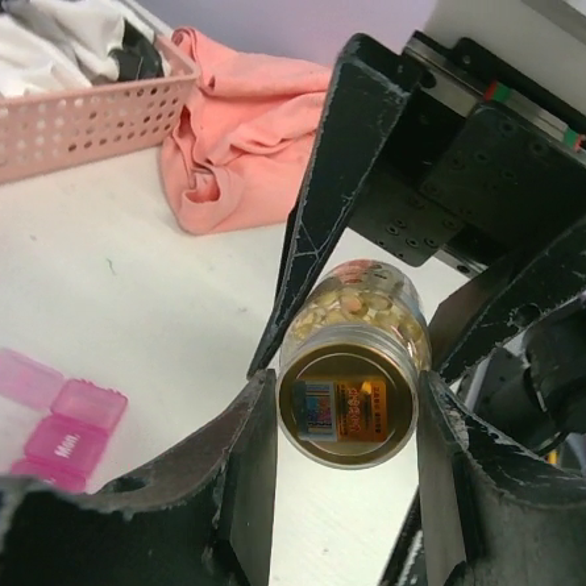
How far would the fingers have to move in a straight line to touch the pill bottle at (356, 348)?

1.8 cm.

